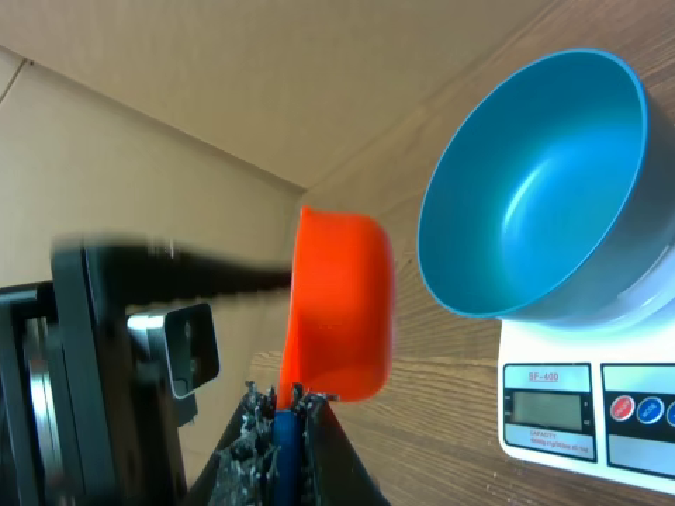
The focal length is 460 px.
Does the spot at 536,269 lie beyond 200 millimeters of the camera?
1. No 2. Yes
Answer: 2
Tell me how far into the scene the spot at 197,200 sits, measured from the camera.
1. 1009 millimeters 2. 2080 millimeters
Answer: 1
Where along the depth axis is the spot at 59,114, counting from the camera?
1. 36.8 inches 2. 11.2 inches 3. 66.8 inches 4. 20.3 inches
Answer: 1
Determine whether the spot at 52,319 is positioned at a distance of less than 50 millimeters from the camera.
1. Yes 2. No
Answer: 2
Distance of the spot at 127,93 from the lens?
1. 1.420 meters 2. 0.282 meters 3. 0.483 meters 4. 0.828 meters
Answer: 4
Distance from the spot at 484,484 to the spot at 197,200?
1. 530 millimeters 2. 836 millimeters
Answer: 2
